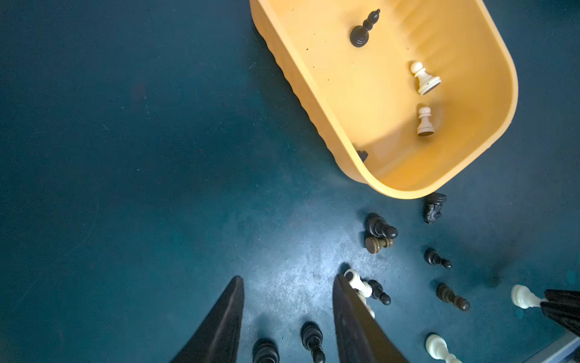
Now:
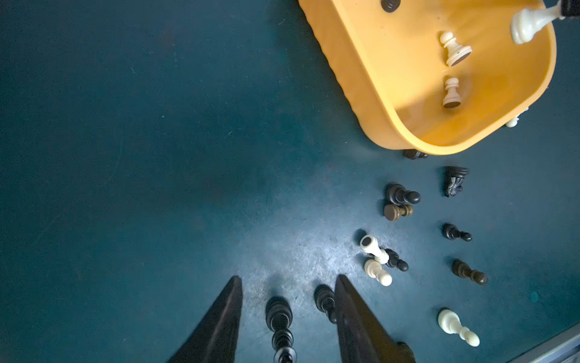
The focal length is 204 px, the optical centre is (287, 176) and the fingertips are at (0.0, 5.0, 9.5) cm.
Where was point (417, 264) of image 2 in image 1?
[402, 292]
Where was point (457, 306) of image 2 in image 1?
[444, 330]
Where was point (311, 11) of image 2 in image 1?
[278, 55]
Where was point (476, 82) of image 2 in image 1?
[447, 110]
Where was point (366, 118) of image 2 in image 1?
[338, 158]
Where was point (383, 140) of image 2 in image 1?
[357, 178]
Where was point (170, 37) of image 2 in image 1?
[141, 90]
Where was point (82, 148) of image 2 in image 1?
[57, 209]
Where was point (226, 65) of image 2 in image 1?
[199, 113]
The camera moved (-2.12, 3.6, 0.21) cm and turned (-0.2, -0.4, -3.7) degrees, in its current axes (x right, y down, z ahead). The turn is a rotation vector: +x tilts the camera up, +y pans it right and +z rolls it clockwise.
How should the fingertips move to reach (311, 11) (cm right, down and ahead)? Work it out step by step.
Match in image 1: (278, 55)
Lens distortion: small
Without the rotation = (278, 55) rotated by (0.2, 0.4, 3.7) degrees = (287, 54)
Disparity in y = 54 − 11 = 43 px
Pixels from centre = 54 − 176 = -122 px
Depth = (focal length × move down − pixels from centre × move ahead) ÷ disparity = (204 × 3.6 − (-122) × 0.21) ÷ 43 = (734.4 − (-25.62)) ÷ 43 = 760.02 ÷ 43 = 17.7 cm
Right of the camera ≈ 2.1 cm
Down from the camera ≈ -13.5 cm
Offset = (right, down, depth) − fingertips = (2.1, -13.5, 17.7) − (0.0, 5.0, 9.5) = (2.1, -18.5, 8.2) cm
Would the fingertips close on that exact spot? no
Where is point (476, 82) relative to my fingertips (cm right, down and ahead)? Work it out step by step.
Match in image 1: (447, 110)
Lens distortion: small
Without the rotation = (447, 110) rotated by (0.2, 0.4, 3.7) degrees = (453, 119)
Disparity in y = 119 − 82 = 37 px
Pixels from centre = 119 − 176 = -57 px
Depth = (focal length × move down − pixels from centre × move ahead) ÷ disparity = (204 × 3.6 − (-57) × 0.21) ÷ 37 = (734.4 − (-11.97)) ÷ 37 = 746.37 ÷ 37 = 20.2 cm
Right of the camera ≈ 18.8 cm
Down from the camera ≈ -8.8 cm
Offset = (right, down, depth) − fingertips = (18.8, -8.8, 20.2) − (0.0, 5.0, 9.5) = (18.8, -13.8, 10.7) cm
Would the fingertips close on that exact spot? no
